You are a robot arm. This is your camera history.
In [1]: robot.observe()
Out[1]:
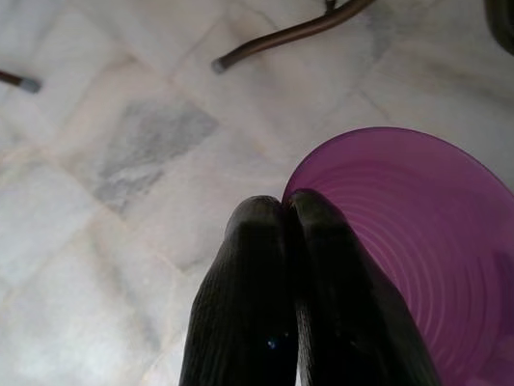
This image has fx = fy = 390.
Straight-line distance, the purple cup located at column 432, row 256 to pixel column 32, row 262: 752 millimeters.
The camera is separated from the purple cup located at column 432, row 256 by 143 millimeters.
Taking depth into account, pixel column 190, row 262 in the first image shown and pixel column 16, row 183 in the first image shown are 383 millimeters apart.
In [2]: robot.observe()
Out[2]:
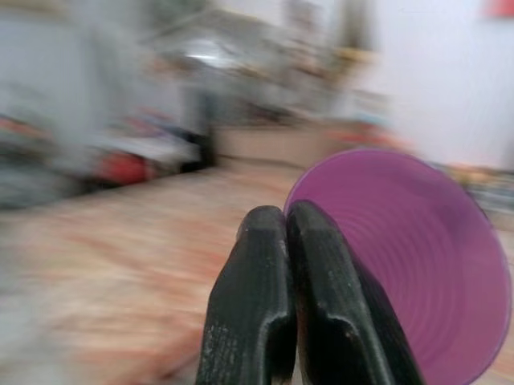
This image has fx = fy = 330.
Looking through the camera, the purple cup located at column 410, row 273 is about 128 millimeters away.
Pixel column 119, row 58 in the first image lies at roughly 780 millimeters from the camera.
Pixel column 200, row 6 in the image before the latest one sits 787 millimeters from the camera.
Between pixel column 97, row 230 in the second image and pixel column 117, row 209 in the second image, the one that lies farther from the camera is pixel column 117, row 209 in the second image.
